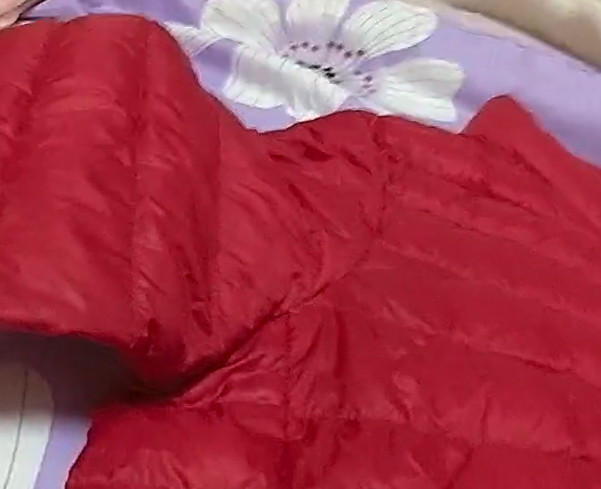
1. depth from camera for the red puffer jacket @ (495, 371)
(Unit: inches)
7
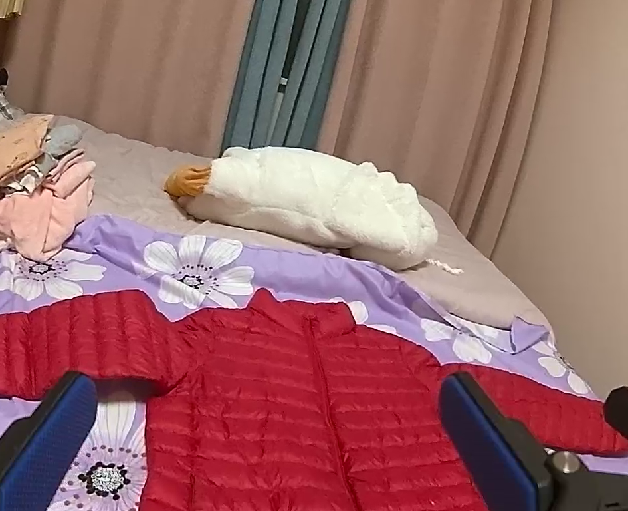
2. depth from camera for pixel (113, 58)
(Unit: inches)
53
